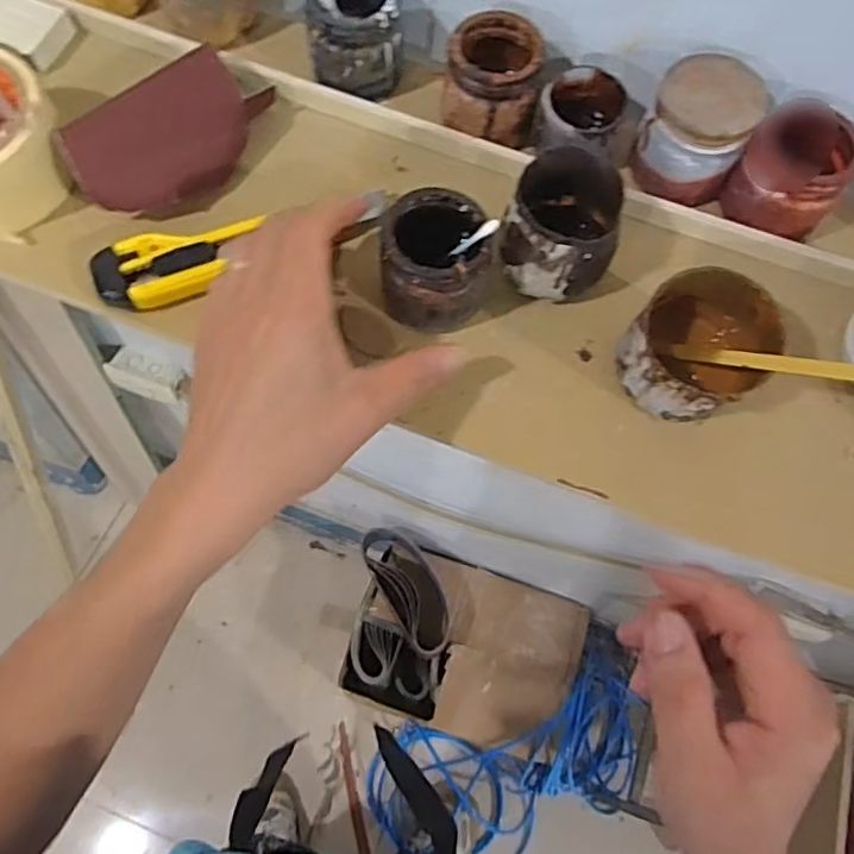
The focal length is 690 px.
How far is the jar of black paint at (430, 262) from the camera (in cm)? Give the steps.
Edges: (435, 187), (435, 332)
True size ≈ 7.5 cm
Size in pixels = 332 − 187 = 145 px
Depth = focal length × true size ÷ size in pixels = 690 × 7.5 ÷ 145 = 35.7 cm
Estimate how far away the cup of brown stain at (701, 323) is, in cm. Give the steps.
Edges: (618, 345), (784, 345)
True size ≈ 8.3 cm
Size in pixels = 784 − 618 = 166 px
Depth = focal length × true size ÷ size in pixels = 690 × 8.3 ÷ 166 = 34.5 cm
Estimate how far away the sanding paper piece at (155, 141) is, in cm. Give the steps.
Edges: (77, 192), (245, 94)
True size ≈ 11.0 cm
Size in pixels = √((245 − 77)² + (192 − 94)²) = 194 px
Depth = focal length × true size ÷ size in pixels = 690 × 11.0 ÷ 194 = 39.1 cm
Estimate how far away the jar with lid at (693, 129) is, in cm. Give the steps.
Edges: (737, 58), (654, 196)
True size ≈ 9.0 cm
Size in pixels = √((737 − 654)² + (196 − 58)²) = 161 px
Depth = focal length × true size ÷ size in pixels = 690 × 9.0 ÷ 161 = 38.6 cm
